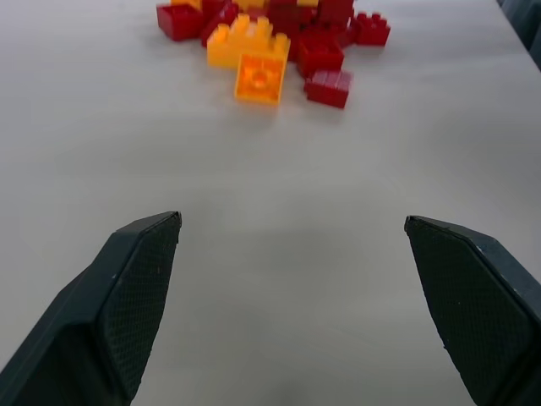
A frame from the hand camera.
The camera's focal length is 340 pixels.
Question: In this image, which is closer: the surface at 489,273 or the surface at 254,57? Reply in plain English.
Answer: The surface at 489,273 and the surface at 254,57 differ in depth, and the closer of them is the surface at 489,273.

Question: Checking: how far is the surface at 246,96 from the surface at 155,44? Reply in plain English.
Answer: In the real scene, the surface at 246,96 and the surface at 155,44 are separated by 106 mm, point to point.

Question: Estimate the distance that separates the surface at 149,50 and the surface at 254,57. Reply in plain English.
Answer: The real-world distance between the surface at 149,50 and the surface at 254,57 is approximately 101 mm.

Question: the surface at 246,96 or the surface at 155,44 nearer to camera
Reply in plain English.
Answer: Weighing the surface at 246,96 against the surface at 155,44 for camera distance, the nearer is the surface at 246,96.

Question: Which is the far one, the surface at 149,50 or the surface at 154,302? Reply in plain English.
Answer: In terms of distance to the camera, between the surface at 149,50 and the surface at 154,302 the larger belongs to the surface at 149,50.

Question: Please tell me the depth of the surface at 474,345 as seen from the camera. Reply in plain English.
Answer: The camera sees the surface at 474,345 at a depth of 69 mm.

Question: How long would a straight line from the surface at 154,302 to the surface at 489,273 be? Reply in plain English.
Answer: Going straight from the surface at 154,302 to the surface at 489,273 covers 73 mm.

